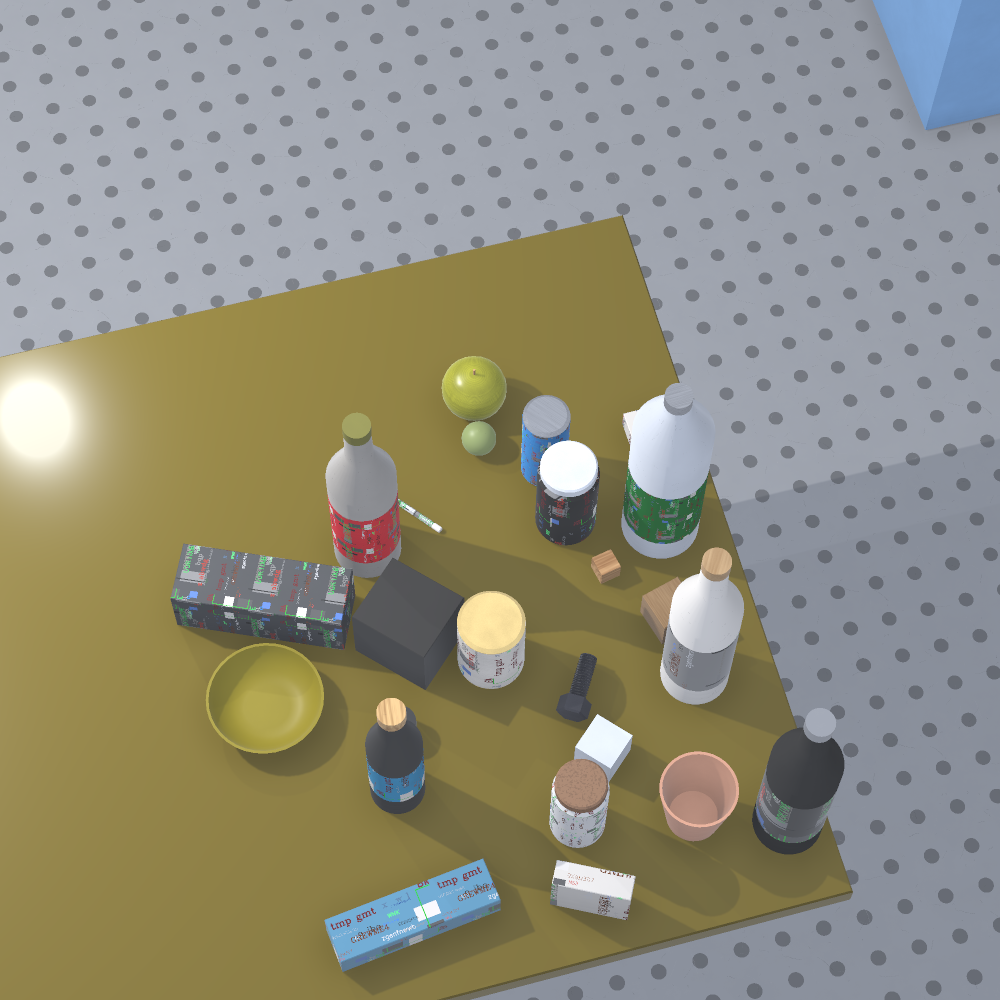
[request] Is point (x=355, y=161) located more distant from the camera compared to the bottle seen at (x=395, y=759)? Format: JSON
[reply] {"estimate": true}
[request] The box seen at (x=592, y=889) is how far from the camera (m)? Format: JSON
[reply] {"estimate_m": 2.66}
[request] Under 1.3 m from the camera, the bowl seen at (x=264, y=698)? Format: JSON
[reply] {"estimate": false}
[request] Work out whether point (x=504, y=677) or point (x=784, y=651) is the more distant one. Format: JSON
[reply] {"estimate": "point (x=784, y=651)"}
